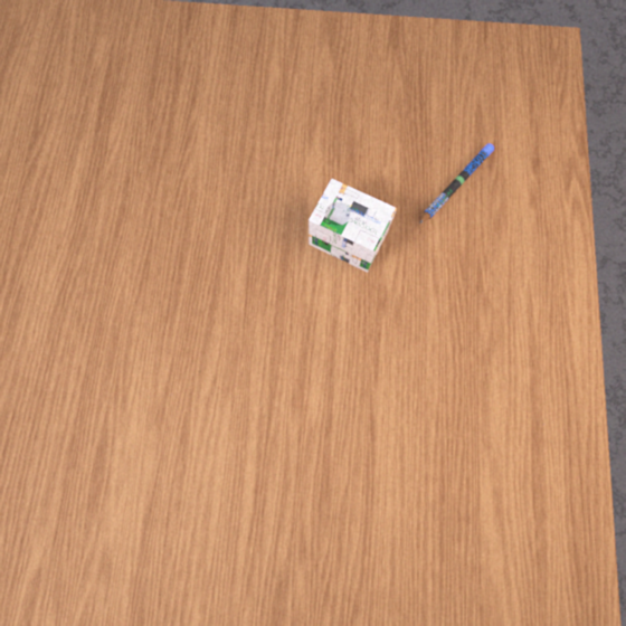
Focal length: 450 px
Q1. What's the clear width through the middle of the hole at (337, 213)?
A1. 1.0 inches.

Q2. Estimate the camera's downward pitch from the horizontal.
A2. 77°.

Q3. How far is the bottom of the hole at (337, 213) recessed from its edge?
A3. 0.5 inches.

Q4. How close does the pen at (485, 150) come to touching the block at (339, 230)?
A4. 1.5 inches.

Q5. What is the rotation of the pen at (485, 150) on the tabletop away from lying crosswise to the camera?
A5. 48°.

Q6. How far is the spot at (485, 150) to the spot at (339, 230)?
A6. 8.6 inches.

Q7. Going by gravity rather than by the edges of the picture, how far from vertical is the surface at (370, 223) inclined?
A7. 90°.

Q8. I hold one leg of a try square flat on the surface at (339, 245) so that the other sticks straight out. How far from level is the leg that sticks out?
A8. 0°.

